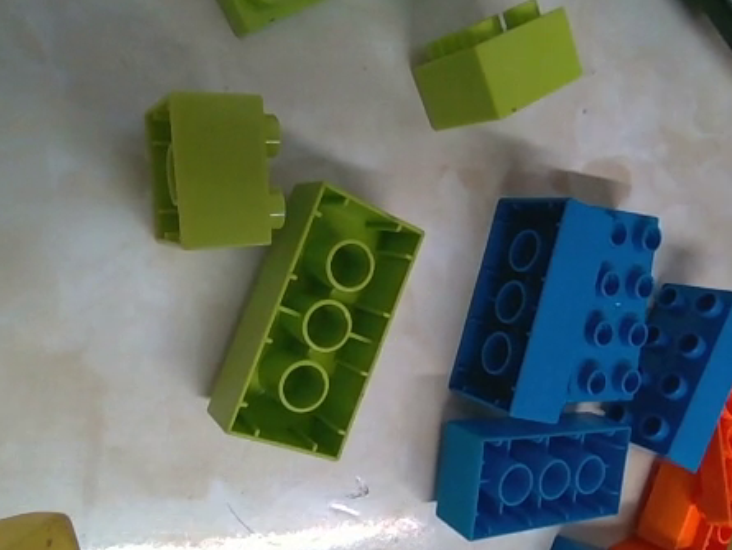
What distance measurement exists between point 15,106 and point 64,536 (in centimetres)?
9.8

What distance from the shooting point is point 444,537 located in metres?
0.211

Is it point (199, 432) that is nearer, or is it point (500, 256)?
point (199, 432)

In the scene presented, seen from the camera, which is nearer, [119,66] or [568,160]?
[119,66]

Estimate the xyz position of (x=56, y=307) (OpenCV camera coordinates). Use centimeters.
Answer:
(-7.2, 0.8, 15.3)

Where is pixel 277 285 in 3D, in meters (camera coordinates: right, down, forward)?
(-0.021, 0.003, 0.156)

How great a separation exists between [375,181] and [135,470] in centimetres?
10.1

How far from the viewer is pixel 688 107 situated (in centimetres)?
24.4

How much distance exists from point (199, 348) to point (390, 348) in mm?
57

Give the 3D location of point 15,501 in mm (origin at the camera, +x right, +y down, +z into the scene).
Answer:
(-83, 53, 152)

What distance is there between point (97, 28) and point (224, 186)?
0.052m

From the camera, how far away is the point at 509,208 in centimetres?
20.4

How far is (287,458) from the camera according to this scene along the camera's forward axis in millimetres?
183

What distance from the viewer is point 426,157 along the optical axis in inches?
7.65

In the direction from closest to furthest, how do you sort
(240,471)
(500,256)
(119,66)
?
(119,66), (240,471), (500,256)

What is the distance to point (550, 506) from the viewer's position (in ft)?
0.688

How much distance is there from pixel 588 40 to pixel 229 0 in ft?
0.408

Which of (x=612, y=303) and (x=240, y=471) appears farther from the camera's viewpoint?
(x=612, y=303)

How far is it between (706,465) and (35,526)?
232 mm

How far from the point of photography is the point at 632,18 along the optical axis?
22.6 centimetres

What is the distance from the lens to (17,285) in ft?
0.490

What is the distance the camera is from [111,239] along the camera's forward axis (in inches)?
6.19

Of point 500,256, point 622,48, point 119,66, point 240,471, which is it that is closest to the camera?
point 119,66
